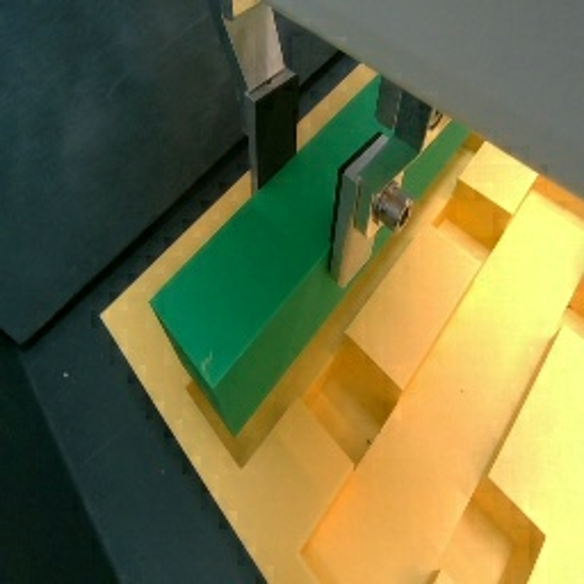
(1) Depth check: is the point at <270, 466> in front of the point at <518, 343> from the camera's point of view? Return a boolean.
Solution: true
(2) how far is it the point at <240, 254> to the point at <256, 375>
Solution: 3.4 cm
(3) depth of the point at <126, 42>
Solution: 25.9 cm
